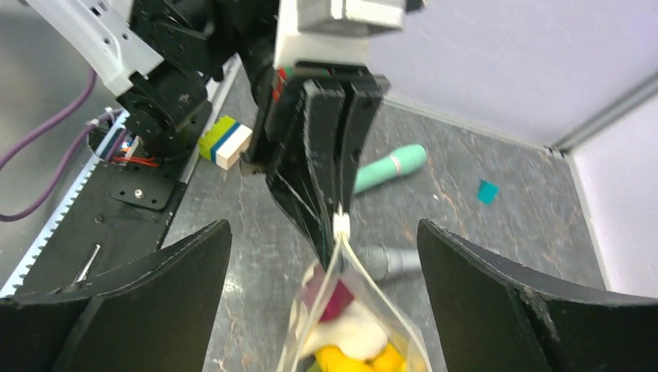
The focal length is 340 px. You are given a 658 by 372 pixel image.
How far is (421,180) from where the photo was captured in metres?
0.578

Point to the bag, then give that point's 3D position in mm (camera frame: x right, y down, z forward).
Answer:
(353,310), at (23, 108, 292)

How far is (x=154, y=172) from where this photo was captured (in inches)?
17.67

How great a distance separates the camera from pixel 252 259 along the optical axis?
438 mm

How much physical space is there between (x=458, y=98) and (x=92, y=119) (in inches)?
26.24

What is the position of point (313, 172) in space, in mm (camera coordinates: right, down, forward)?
(-9, -9, 201)

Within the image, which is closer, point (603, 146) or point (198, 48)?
point (198, 48)

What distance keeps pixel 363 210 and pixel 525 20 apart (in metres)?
0.420

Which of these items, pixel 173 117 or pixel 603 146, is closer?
pixel 173 117

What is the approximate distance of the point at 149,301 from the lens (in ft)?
0.264

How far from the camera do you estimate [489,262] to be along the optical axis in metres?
0.094

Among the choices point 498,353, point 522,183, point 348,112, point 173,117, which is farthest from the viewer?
point 522,183

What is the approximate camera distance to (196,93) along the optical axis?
388mm

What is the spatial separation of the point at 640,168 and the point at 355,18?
0.713 m

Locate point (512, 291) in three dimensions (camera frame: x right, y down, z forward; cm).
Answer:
(4.1, 2.3, 7.3)

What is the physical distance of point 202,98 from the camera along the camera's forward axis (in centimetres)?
40.0

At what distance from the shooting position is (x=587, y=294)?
6.8 cm

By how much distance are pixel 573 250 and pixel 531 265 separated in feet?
0.349
